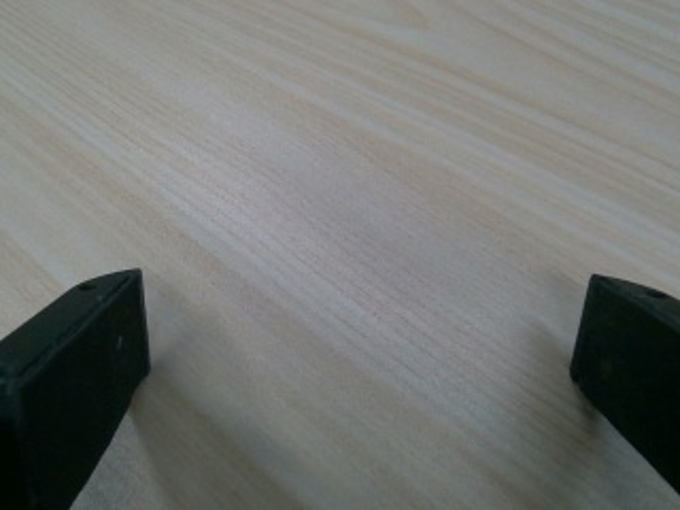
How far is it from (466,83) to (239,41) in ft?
0.234

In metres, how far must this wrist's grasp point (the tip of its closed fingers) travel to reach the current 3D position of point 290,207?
0.024

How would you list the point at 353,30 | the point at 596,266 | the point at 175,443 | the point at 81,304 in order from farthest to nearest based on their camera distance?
the point at 353,30 → the point at 596,266 → the point at 175,443 → the point at 81,304

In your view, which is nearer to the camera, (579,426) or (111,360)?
(111,360)

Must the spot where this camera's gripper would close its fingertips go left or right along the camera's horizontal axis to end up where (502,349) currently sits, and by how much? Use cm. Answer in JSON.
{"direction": "right", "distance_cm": 3.3}

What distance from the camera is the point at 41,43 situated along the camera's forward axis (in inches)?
5.51

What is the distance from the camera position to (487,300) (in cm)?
10.7

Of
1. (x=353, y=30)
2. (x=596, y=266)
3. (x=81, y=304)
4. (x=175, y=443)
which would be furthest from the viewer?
(x=353, y=30)

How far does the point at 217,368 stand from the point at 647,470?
0.087 m

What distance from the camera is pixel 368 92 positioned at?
0.445ft

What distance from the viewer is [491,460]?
3.58 inches

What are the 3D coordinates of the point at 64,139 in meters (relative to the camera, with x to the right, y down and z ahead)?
(-0.076, -0.032, 0.123)

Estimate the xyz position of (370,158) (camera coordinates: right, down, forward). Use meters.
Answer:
(0.008, -0.026, 0.124)

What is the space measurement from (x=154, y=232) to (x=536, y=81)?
11.8 cm

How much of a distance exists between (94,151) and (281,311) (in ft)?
0.227

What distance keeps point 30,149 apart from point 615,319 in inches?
5.57

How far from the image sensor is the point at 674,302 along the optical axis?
0.237 ft

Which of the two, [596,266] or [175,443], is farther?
[596,266]

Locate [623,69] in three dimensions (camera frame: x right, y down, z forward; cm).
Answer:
(8.6, -5.7, 14.4)

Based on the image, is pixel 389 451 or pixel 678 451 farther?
pixel 389 451

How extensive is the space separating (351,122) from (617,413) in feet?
0.302

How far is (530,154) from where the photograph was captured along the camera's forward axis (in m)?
0.127

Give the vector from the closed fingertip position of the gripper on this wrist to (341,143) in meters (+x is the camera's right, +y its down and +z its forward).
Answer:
(-0.002, -0.037, 0.013)

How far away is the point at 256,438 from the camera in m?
0.090

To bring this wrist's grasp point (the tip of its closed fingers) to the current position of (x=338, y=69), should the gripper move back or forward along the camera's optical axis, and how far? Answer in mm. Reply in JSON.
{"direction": "forward", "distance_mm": 27}

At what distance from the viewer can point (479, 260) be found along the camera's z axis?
0.111 metres

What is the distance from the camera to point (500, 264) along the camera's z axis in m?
0.111
